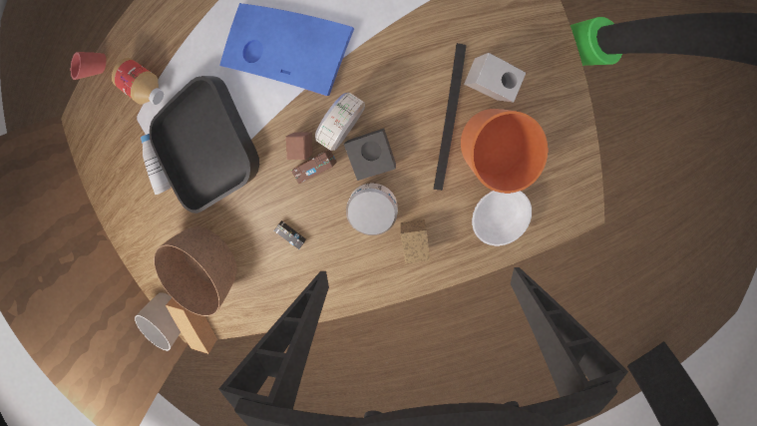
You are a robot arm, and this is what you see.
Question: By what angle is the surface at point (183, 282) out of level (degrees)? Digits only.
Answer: 85

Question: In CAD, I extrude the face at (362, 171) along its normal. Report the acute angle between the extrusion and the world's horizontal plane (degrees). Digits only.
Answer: 90

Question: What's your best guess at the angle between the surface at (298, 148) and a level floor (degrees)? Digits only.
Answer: 1

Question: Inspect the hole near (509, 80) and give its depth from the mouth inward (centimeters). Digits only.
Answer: 4

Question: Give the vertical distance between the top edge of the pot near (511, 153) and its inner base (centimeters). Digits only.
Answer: 8

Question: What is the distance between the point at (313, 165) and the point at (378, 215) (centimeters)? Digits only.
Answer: 13

